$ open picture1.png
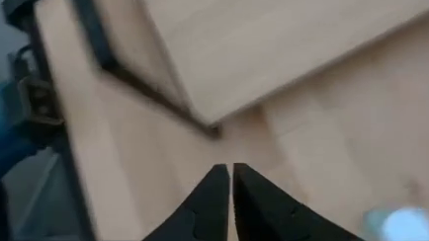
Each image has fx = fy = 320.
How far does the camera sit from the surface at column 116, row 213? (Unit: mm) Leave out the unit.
290

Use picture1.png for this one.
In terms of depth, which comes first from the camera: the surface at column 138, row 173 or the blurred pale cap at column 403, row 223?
blurred pale cap at column 403, row 223

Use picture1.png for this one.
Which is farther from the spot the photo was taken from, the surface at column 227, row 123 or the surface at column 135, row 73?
surface at column 227, row 123

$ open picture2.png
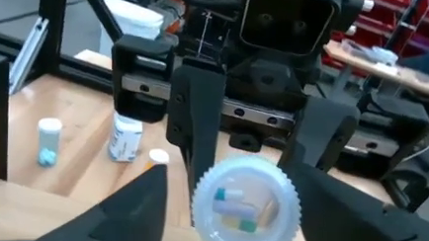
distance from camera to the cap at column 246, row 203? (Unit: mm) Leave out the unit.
95

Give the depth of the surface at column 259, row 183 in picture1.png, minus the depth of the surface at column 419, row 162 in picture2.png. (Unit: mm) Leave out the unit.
-3155

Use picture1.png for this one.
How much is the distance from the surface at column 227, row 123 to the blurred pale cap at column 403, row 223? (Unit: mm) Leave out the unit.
149

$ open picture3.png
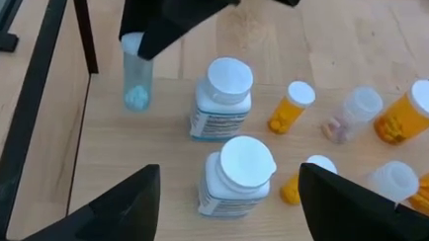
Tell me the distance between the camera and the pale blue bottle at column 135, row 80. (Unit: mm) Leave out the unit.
255

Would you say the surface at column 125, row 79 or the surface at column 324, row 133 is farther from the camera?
surface at column 324, row 133

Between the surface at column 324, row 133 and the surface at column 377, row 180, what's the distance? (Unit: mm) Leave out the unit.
87

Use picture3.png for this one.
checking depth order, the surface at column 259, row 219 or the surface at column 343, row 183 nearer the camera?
surface at column 343, row 183

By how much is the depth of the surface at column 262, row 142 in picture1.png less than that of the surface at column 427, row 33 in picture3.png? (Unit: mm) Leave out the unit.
303

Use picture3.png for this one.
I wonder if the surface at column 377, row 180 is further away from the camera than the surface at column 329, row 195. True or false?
true

